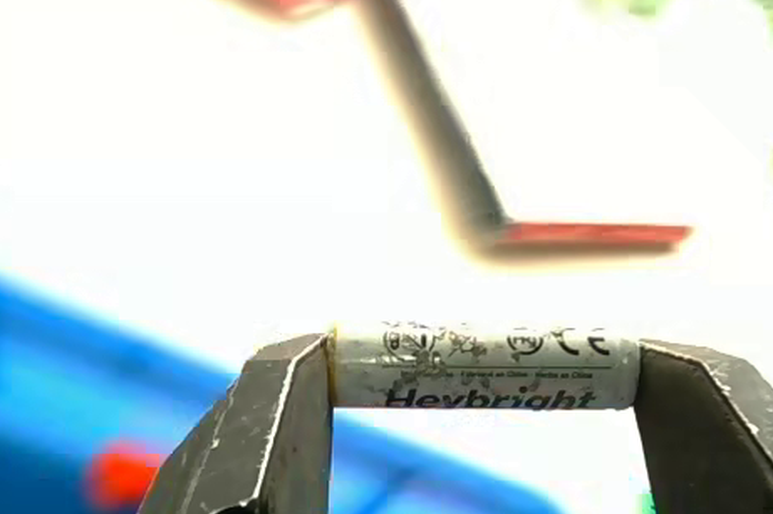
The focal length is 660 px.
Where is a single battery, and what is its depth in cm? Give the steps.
Position in the image: (487, 369)
Edges: (332, 364), (639, 370)
Span in pixels = √((639 - 332)² + (370 - 364)²) = 307 px
Actual span ≈ 4.8 cm
Depth = focal length × actual span / span in pixels = 660 × 4.8 / 307 = 10.3 cm
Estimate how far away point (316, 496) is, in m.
0.083
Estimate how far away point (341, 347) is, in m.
0.103
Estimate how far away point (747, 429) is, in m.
0.072
